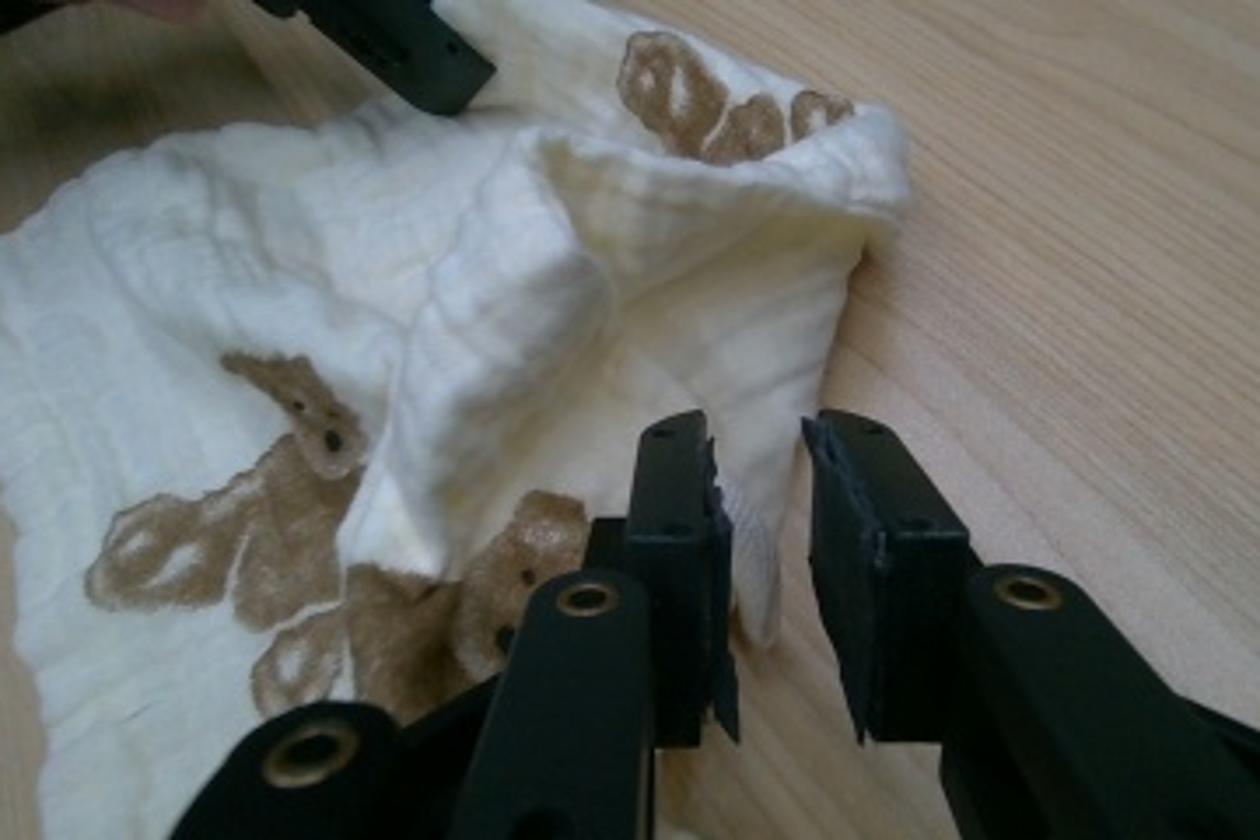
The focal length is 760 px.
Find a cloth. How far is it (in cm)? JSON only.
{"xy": [334, 337], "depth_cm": 16.1}
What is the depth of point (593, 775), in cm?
5.0
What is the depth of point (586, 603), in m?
0.070
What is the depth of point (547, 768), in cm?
5.1
